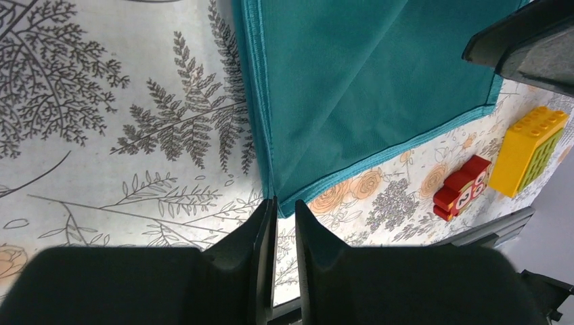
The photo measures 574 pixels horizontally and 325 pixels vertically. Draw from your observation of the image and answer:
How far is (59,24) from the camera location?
9.0cm

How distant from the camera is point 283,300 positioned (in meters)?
0.249

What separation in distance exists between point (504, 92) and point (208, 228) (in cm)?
30.6

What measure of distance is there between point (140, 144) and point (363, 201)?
0.579 feet

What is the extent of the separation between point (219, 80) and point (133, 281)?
4.24 inches

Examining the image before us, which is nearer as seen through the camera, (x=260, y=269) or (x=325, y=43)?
(x=260, y=269)

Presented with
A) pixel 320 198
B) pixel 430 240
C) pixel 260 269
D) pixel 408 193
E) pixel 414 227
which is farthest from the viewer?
pixel 430 240

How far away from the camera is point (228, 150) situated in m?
0.146

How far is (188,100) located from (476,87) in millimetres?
236

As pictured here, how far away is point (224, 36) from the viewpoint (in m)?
0.119

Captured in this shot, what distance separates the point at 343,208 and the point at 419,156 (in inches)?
3.41

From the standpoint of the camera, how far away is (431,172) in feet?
0.930

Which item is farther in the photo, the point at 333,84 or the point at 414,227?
the point at 414,227

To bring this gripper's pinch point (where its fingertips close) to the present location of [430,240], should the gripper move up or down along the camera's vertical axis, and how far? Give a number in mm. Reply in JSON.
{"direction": "down", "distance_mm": 80}

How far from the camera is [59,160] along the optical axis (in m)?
0.108

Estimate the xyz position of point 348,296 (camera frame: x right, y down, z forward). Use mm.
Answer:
(7, 16, 35)

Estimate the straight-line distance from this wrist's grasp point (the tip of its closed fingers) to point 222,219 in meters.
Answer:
0.041

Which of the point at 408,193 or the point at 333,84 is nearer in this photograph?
the point at 333,84

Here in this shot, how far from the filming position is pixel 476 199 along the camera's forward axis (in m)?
0.402

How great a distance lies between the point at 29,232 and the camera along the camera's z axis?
11.5cm

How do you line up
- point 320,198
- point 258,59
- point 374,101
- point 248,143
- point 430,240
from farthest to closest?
point 430,240, point 320,198, point 374,101, point 248,143, point 258,59

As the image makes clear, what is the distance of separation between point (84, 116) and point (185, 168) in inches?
1.80

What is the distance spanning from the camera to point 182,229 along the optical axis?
0.154 metres

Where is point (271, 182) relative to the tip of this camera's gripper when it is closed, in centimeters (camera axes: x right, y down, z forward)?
(-0.7, -0.9, 1.1)

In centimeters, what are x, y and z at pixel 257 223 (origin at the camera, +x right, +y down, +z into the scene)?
(-1.1, 2.1, 10.5)

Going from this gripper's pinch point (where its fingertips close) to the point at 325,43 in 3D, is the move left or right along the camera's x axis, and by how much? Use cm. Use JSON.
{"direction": "right", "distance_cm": 2.0}

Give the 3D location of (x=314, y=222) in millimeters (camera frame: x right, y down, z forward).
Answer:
(10, 21, 106)
